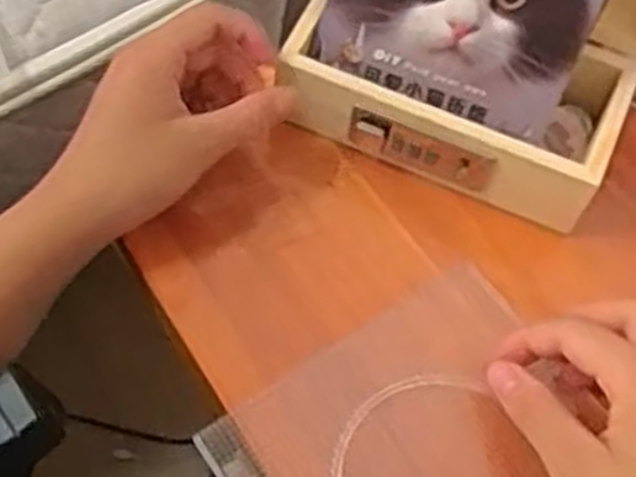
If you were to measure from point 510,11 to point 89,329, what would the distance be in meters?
0.814

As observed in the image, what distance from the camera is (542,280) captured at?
1.398 ft

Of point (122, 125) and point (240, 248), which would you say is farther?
point (240, 248)

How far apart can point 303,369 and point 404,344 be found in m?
0.043

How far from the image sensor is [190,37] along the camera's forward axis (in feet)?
1.236

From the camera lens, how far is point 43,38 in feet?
2.234

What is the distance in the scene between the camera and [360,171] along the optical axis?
0.440 metres

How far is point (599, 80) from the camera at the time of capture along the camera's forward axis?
42.3 centimetres

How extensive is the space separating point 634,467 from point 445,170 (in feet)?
0.489

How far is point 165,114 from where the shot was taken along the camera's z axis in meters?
0.371

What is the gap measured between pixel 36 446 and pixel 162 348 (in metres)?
0.766

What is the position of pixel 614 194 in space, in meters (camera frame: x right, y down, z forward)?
(0.135, -0.021, 0.443)

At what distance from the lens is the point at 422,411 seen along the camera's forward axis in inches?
14.84

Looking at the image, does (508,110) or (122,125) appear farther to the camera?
(508,110)

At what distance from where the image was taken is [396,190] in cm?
44.0

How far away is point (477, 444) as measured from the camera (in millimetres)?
371

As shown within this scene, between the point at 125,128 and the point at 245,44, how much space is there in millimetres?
68

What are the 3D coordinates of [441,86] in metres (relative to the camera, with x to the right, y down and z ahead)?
(0.054, -0.067, 0.411)

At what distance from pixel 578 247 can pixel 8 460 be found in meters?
0.257

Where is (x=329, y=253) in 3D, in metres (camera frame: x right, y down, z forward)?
(0.005, 0.006, 0.413)
